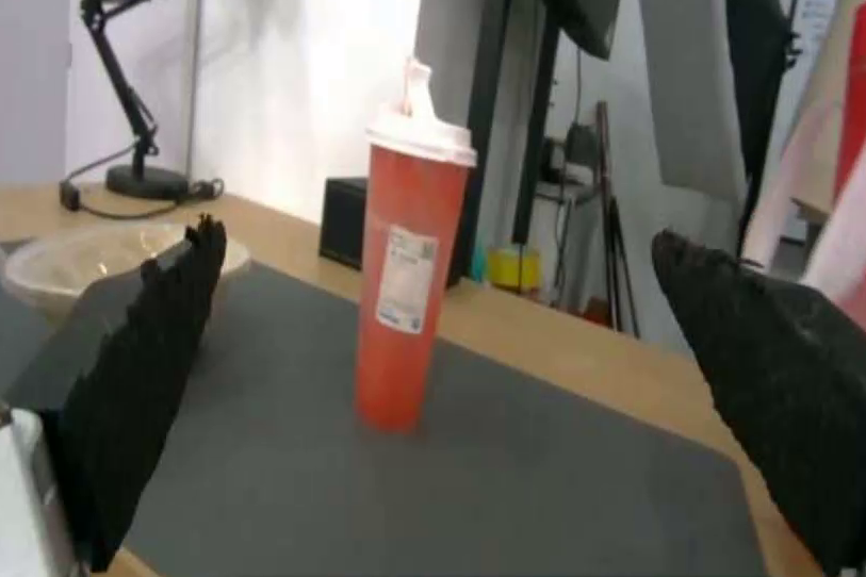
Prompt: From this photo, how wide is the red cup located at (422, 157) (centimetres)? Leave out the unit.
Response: 6.6

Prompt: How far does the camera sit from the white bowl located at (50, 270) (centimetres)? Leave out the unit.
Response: 41.9

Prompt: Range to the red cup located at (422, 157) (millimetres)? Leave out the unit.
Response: 370

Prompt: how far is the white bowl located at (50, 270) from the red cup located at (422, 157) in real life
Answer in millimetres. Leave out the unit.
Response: 311

